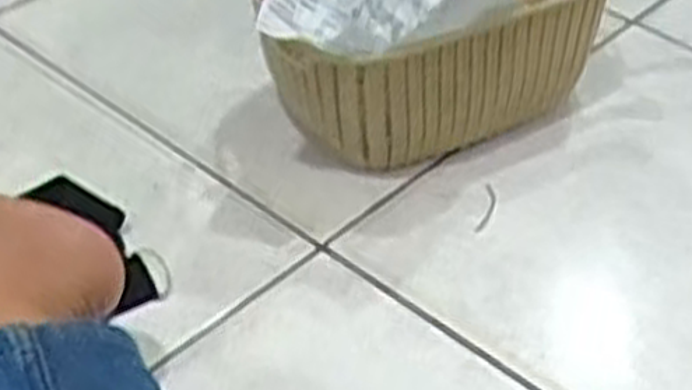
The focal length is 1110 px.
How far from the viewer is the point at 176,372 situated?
653 mm

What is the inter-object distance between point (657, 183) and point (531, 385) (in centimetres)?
22.0

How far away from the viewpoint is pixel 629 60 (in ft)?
3.10

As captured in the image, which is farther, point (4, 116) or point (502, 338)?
point (4, 116)

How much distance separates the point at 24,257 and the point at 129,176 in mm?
240

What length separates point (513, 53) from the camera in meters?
0.80

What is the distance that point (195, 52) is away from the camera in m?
0.94

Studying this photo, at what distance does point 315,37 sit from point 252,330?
0.20m

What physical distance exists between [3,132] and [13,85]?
0.179ft

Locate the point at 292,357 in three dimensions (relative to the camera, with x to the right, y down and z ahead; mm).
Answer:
(-32, 98, 680)

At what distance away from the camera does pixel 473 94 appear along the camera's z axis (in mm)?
800

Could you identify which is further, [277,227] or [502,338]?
[277,227]

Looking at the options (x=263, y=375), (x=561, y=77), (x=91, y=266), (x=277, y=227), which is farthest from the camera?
(x=561, y=77)

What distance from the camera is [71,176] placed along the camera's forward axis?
30.26 inches

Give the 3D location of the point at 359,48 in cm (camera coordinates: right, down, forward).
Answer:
(0.9, -9.6, 72.5)

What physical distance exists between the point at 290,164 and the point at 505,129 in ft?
0.56

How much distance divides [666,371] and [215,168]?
34.7cm

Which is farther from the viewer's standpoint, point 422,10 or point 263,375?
point 422,10

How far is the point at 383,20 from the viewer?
0.79 m

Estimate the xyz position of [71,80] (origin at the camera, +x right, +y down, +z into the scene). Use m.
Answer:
(-0.215, -0.090, 0.889)

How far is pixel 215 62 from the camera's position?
919 millimetres

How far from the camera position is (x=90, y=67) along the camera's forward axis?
2.944 feet

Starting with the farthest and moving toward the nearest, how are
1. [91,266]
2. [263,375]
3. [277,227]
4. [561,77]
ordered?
[561,77], [277,227], [263,375], [91,266]
